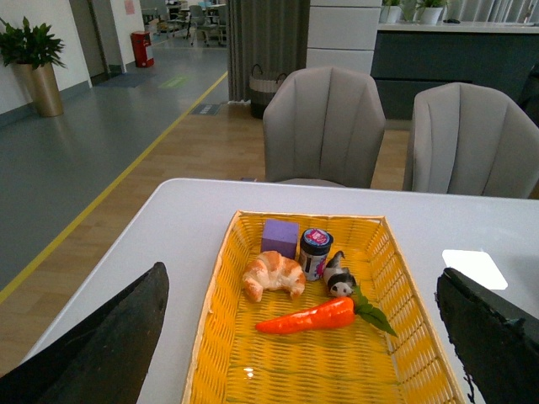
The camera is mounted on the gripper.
range to the yellow basket @ (210, 337) (centimetres) = 40.2
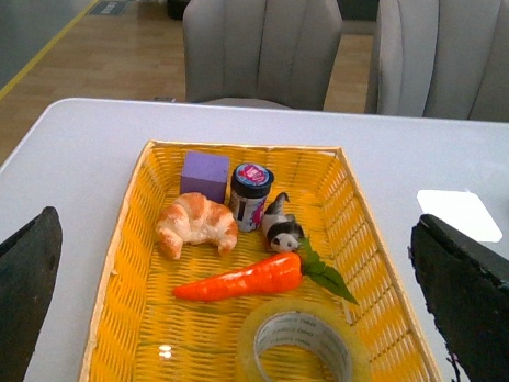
range to the bright yellow woven basket @ (116, 304) (centimetres) = 40.8
